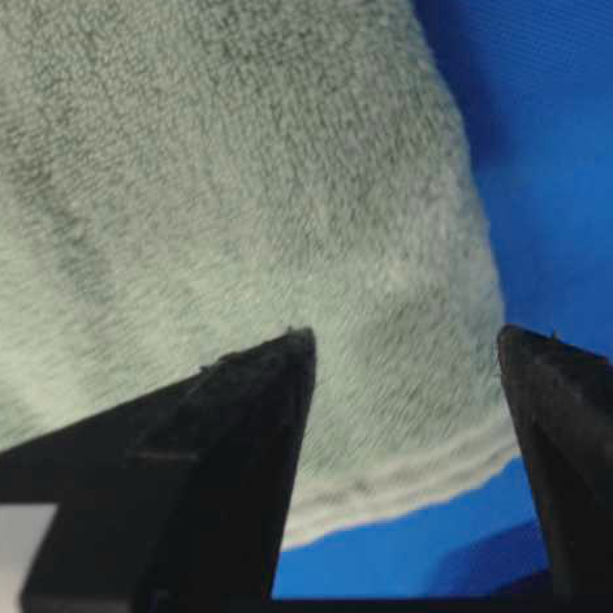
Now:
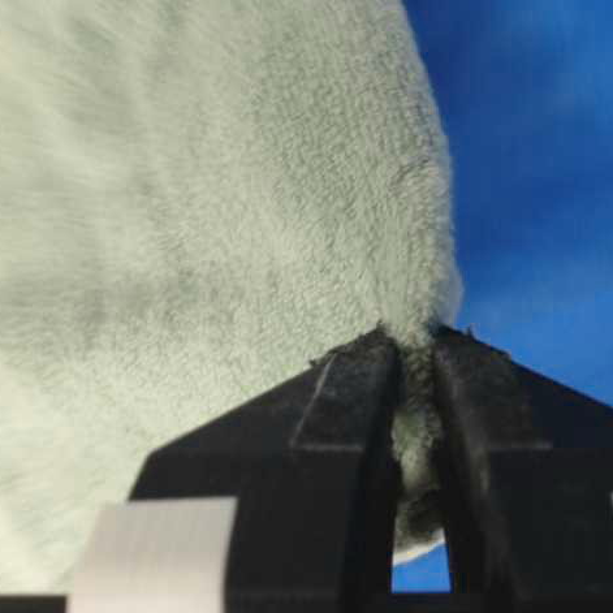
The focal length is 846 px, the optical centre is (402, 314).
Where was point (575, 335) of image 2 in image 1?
[602, 200]
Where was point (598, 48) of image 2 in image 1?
out of view
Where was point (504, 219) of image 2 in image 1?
[510, 34]
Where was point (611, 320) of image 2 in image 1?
out of view
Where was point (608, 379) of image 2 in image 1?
out of view
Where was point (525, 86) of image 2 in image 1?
out of view
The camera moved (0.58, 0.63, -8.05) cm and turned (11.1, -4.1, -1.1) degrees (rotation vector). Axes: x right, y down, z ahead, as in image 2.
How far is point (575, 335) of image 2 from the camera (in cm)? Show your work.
Match in image 1: (602, 200)
Lens distortion: small
Without the rotation = (602, 200) rotated by (-11.1, 4.1, 1.1) degrees = (666, 369)
Shift in x = 666 − 575 = 91 px
Pixels from centre = 666 − 402 = 264 px
Depth = (focal length × move right − pixels from centre × move ahead) / shift = (846 × 0.58 − 264 × (-8.05)) / 91 = (490.68 − (-2125.2)) / 91 = 2615.88 / 91 = 28.7 cm
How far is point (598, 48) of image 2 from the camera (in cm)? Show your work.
Match in image 1: out of view, so can't triangulate
Estimated depth ≈ 26.7 cm
